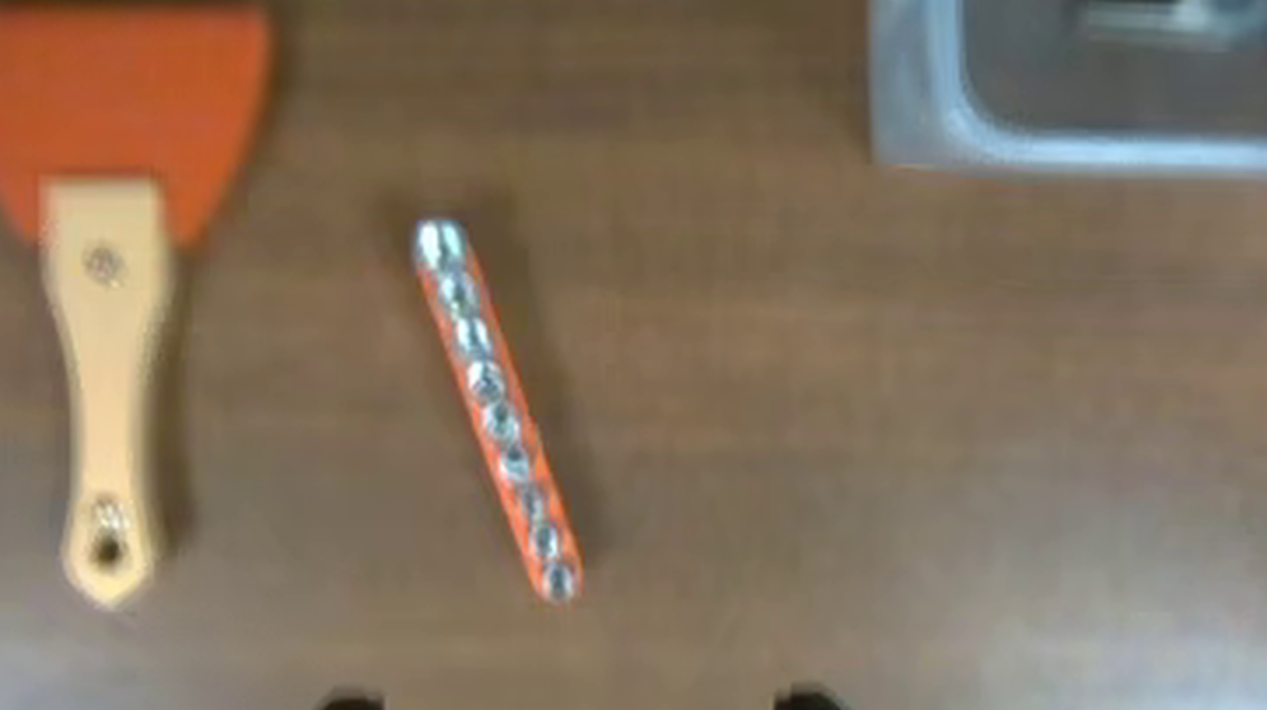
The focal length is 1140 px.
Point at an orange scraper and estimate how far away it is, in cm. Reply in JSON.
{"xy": [106, 96], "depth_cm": 34.6}
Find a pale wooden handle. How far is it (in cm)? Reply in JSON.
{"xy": [106, 246], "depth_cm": 34.4}
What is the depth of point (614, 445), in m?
0.364
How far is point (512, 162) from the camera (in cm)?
36.2
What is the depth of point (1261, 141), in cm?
36.8
